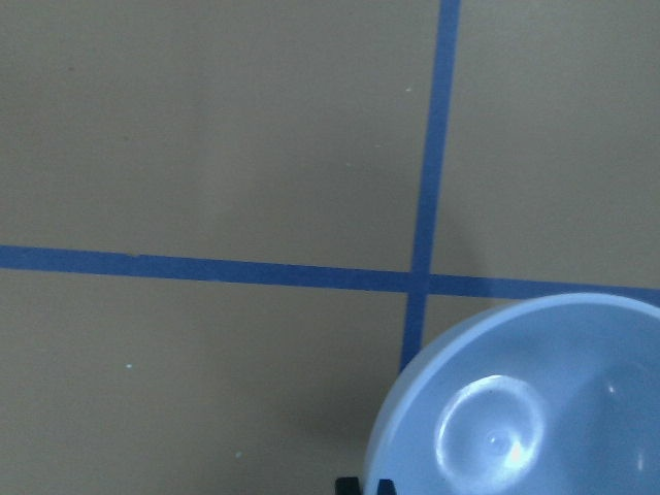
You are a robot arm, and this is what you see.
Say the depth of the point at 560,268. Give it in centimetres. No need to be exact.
25 cm
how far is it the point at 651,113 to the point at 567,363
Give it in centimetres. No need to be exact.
15 cm
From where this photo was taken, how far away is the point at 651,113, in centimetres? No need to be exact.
25 cm
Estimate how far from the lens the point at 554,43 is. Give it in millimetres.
236 mm
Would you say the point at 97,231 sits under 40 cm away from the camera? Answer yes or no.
yes
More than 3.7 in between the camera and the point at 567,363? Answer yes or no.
yes
